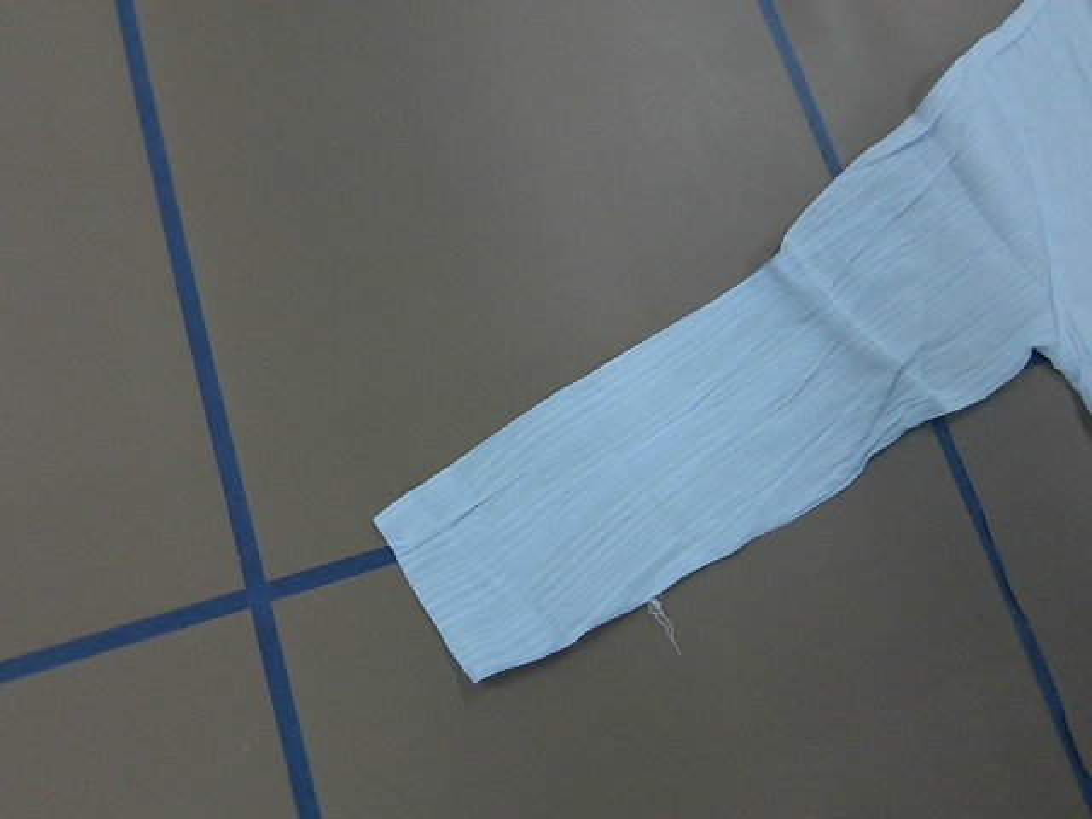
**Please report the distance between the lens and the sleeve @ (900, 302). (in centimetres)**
49.4 centimetres.

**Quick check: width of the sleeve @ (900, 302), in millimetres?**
132 millimetres.

